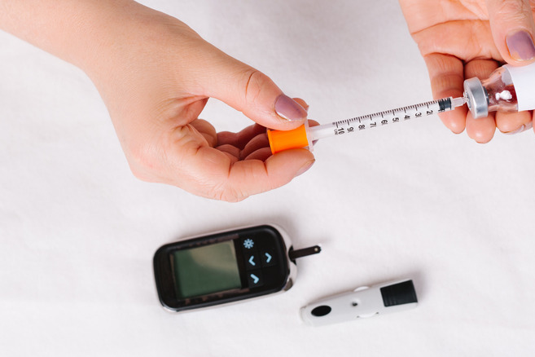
Operator: Roughly how far is the vial metal cap at column 475, row 97 from the spot at column 20, row 19 in the actual scene? Answer in mm. Roughly is fine.
Robot: Roughly 244mm
Operator: What distance is there between the spot at column 402, row 168 and the spot at column 280, row 142? Answer in mm. Roughly is fine.
Robot: Roughly 101mm
Operator: Tell which is farther away: the vial metal cap at column 475, row 97 or the spot at column 135, row 245.
Robot: The spot at column 135, row 245
Operator: How much distance separates the camera from the spot at column 402, row 168? Answer in mm. Roughly is fine.
Robot: Roughly 366mm
Operator: What's the depth of the spot at column 20, row 19 in this frame? Answer in mm. Roughly is fine.
Robot: Roughly 319mm
Operator: How far does the camera sit from the spot at column 280, row 142? Answer in mm. Roughly is fine.
Robot: Roughly 294mm
